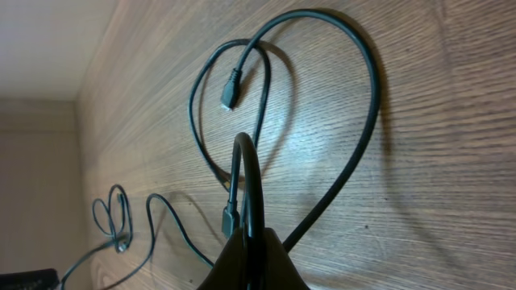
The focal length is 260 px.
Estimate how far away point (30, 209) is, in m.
0.831
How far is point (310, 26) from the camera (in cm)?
19.5
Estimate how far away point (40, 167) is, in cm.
86.4
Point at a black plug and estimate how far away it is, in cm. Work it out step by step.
Pixel: (231, 88)
Opposite edges: (226, 108), (237, 70)
Size in the image = √((237 - 226)² + (108 - 70)²) = 40 px
Actual size ≈ 4.0 cm
Depth = focal length · actual size / size in the image = 260 · 4.0 / 40 = 26.0 cm
